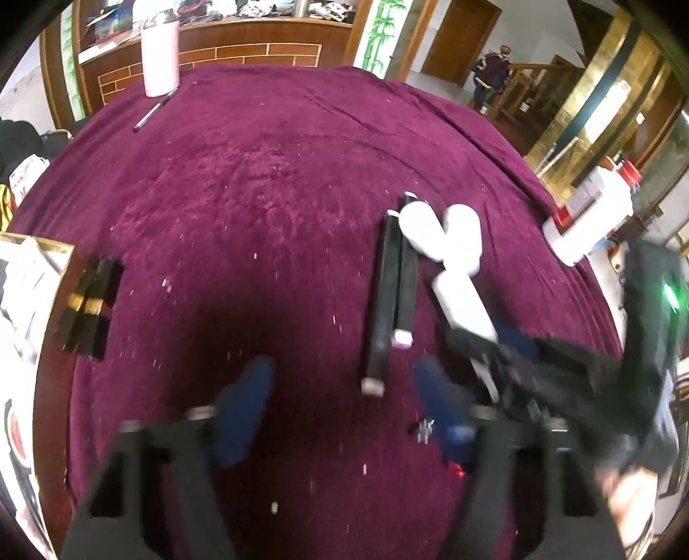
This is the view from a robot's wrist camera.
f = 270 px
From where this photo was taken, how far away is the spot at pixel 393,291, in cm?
Roughly 17.9 cm
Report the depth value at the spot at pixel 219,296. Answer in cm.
Roughly 16.3 cm
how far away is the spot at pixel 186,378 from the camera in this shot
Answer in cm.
Roughly 13.3 cm
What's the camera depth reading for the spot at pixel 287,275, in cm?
Roughly 18.1 cm
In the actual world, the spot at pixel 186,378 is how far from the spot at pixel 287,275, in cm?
Roughly 9.7 cm
